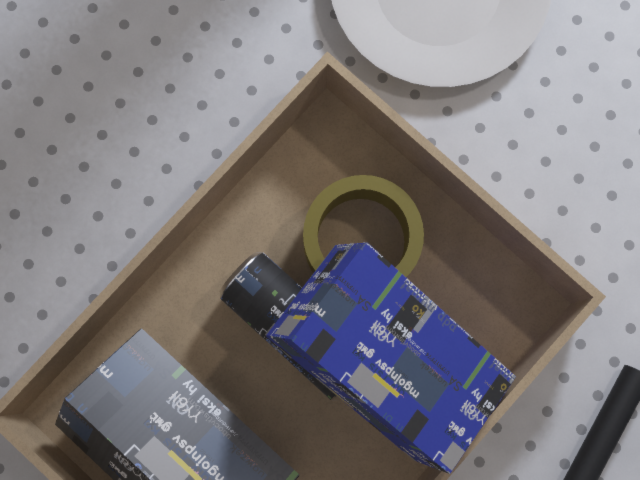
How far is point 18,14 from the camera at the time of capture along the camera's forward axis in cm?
92.2

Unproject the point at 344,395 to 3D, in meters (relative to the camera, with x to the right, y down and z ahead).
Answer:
(0.019, 0.120, 0.794)

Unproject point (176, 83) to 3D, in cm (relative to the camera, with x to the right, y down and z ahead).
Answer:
(-12.8, -14.0, 91.4)

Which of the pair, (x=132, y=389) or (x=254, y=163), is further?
(x=254, y=163)

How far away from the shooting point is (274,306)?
83.3cm

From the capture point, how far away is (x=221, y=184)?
2.783ft

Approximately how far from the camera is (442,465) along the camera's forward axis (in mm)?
782

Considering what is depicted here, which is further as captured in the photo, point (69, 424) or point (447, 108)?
point (447, 108)

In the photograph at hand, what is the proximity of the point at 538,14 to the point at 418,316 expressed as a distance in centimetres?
31.0

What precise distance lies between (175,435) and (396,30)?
403mm

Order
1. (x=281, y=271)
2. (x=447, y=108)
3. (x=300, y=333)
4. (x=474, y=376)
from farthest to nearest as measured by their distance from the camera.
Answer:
(x=447, y=108)
(x=281, y=271)
(x=474, y=376)
(x=300, y=333)

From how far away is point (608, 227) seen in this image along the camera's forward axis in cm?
90.0

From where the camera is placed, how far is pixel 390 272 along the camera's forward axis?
2.531 ft

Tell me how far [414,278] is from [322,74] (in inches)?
7.58

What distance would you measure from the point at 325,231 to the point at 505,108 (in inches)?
7.69

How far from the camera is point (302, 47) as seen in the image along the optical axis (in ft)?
3.017

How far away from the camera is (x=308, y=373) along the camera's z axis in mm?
838

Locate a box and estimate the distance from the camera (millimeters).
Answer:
(392, 355), 770 millimeters
